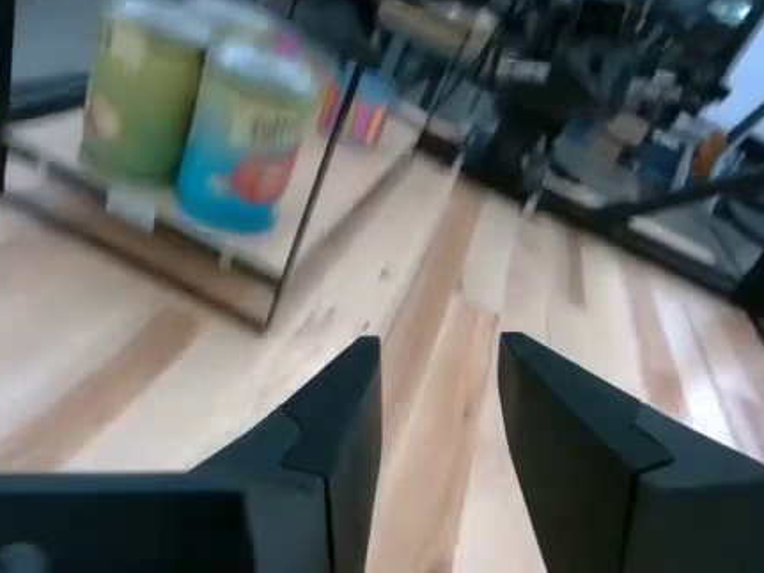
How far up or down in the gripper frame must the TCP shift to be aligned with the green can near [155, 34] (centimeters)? Go 6.5 centimeters up.
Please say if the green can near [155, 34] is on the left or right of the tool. Left, judging by the image.
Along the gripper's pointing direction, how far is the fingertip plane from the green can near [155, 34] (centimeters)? 23.8 centimeters ahead.
